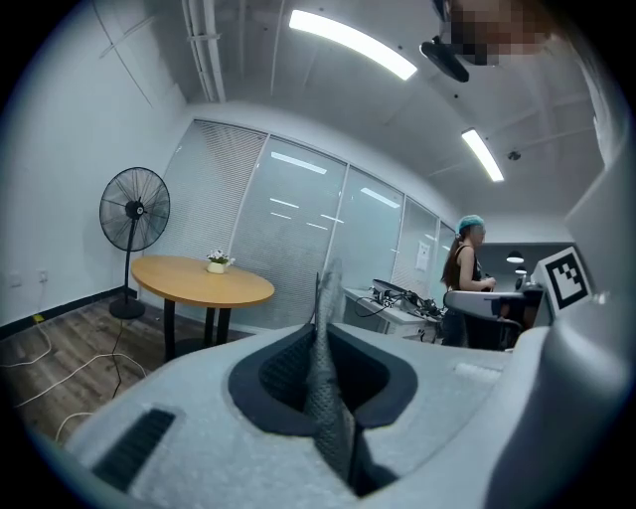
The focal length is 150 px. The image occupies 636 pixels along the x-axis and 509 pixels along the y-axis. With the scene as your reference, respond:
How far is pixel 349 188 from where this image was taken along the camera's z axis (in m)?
1.891

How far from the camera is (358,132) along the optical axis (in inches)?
75.56

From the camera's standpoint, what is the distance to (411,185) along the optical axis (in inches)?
89.55

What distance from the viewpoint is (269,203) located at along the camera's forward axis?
1588 millimetres

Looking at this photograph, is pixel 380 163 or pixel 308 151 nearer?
pixel 308 151

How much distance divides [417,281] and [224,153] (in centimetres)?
347.9

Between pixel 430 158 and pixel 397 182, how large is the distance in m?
1.375

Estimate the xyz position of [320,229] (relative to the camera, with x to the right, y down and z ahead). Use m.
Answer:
(0.033, -0.253, 1.778)

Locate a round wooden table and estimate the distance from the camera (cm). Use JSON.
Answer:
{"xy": [204, 281], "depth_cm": 74.3}

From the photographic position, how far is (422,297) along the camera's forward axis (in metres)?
2.430

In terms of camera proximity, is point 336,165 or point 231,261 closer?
point 231,261

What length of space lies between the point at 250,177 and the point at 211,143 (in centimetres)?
71.8

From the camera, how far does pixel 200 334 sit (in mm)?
1161

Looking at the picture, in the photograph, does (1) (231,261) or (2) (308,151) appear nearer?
(1) (231,261)

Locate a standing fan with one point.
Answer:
(134,212)

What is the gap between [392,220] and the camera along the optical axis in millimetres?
2124

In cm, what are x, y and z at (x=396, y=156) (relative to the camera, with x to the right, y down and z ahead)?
(134.1, -160.9, 215.3)

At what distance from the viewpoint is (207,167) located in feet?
4.434

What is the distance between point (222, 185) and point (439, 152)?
3794 millimetres
